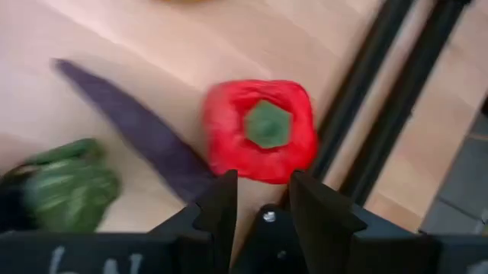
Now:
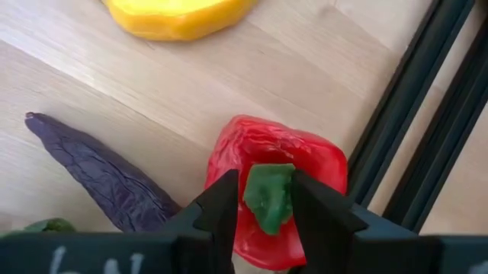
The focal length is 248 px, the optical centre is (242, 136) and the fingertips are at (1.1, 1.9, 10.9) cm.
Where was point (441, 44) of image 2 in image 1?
[404, 10]
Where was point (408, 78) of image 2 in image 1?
[375, 41]
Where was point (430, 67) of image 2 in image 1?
[395, 30]
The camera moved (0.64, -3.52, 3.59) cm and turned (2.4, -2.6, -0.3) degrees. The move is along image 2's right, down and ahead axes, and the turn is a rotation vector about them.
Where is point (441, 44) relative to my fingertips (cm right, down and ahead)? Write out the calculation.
In image 1: (404, 10)
Lens distortion: small
Corrected for the turn = (404, 10) rotated by (-2.4, 2.6, 0.3) degrees = (418, 20)
Shift in y = 20 - 44 = -24 px
Pixels from centre = 20 - 136 = -116 px
Depth = (focal length * move down - pixels from centre * move ahead) / shift = (248 * (-3.52) - (-116) * 3.59) / (-24) = (-872.96 - (-416.44)) / (-24) = -456.52 / (-24) = 19.0 cm
Right of the camera: about 15.4 cm
Down from the camera: about -7.2 cm
From the fingertips = (right, down, depth) - fingertips = (15.4, -7.2, 19.0) - (1.1, 1.9, 10.9) = (14.3, -9.1, 8.1) cm
Between the fingers? no
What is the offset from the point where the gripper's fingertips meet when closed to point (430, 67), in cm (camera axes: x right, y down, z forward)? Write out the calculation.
In image 1: (395, 30)
Lens distortion: small
Corrected for the turn = (395, 30) rotated by (-2.4, 2.6, 0.3) degrees = (409, 40)
Shift in y = 40 - 67 = -27 px
Pixels from centre = 40 - 136 = -96 px
Depth = (focal length * move down - pixels from centre * move ahead) / shift = (248 * (-3.52) - (-96) * 3.59) / (-27) = (-872.96 - (-344.64)) / (-27) = -528.32 / (-27) = 19.6 cm
Right of the camera: about 15.0 cm
Down from the camera: about -5.6 cm
From the fingertips = (right, down, depth) - fingertips = (15.0, -5.6, 19.6) - (1.1, 1.9, 10.9) = (13.9, -7.5, 8.7) cm
Between the fingers? no
